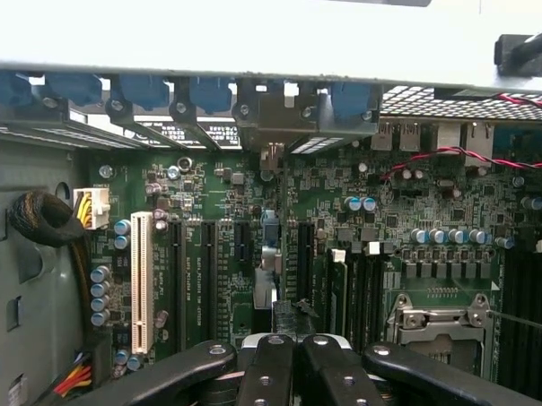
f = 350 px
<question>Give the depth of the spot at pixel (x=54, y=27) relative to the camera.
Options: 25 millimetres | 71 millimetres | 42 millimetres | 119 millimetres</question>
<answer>71 millimetres</answer>
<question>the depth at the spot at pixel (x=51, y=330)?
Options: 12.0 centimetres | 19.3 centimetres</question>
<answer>19.3 centimetres</answer>
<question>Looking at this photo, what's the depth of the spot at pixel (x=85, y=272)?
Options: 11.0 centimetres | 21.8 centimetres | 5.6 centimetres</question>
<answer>21.8 centimetres</answer>
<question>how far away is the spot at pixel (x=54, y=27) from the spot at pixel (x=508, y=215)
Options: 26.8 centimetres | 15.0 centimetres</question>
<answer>26.8 centimetres</answer>
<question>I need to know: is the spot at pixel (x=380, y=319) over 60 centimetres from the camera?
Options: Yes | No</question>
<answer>No</answer>
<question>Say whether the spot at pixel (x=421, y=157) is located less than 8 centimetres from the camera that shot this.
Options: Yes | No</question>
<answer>No</answer>
